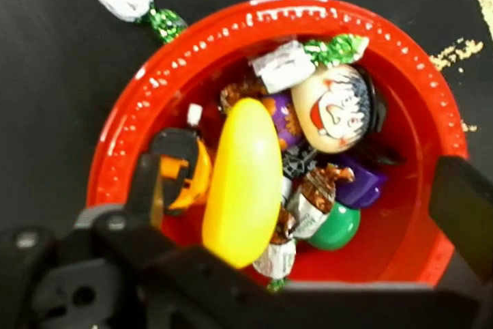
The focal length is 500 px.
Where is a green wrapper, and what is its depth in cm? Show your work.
Location: (338, 52)
Edges: (308, 55), (367, 45)
Span in pixels = sqrt((367 - 308)^2 + (55 - 45)^2) = 60 px
Real span: about 2.3 cm
Distance = focal length * real span / span in pixels = 500 * 2.3 / 60 = 19.2 cm
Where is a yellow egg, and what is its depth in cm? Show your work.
Location: (241, 212)
Edges: (212, 176), (279, 191)
Span in pixels = sqrt((279 - 212)^2 + (191 - 176)^2) = 69 px
Real span: about 2.8 cm
Distance = focal length * real span / span in pixels = 500 * 2.8 / 69 = 20.3 cm
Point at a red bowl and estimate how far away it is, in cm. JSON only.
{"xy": [399, 250], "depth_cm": 24.0}
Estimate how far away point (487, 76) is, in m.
0.286
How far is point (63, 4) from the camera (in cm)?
22.8
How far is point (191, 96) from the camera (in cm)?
22.1
